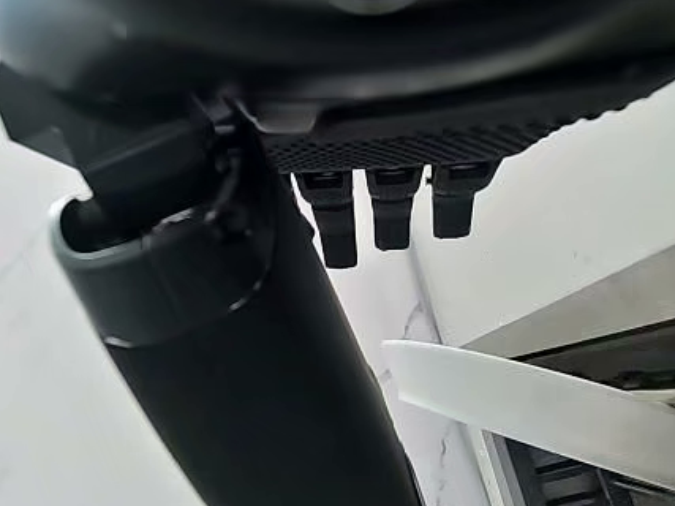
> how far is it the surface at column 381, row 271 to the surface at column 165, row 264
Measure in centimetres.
Around 54.1 centimetres
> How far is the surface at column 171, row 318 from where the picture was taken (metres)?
Around 0.064 metres
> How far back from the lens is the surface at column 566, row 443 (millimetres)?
Around 190 millimetres
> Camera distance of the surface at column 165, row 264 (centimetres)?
Around 6.2 centimetres
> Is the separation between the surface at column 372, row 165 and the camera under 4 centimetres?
No
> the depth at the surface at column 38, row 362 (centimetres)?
Around 57.6 centimetres
